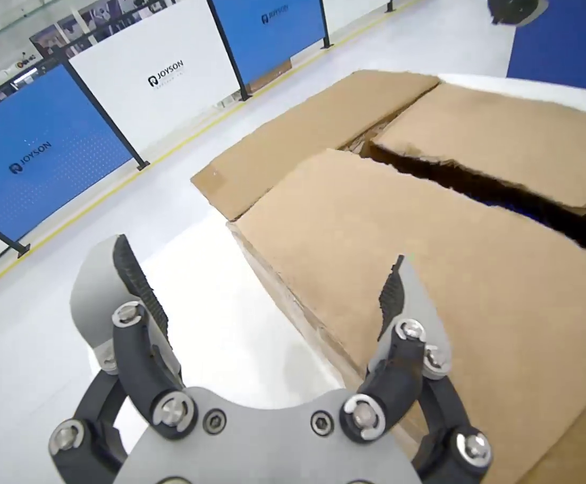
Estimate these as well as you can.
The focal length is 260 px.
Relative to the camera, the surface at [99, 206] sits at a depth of 2.2 metres.
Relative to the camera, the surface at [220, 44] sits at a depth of 2.6 metres.
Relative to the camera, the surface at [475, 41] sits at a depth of 2.5 metres.
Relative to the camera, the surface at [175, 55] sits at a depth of 2.3 metres.
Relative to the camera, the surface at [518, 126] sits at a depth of 0.2 metres.
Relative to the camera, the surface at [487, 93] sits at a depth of 0.3 metres.
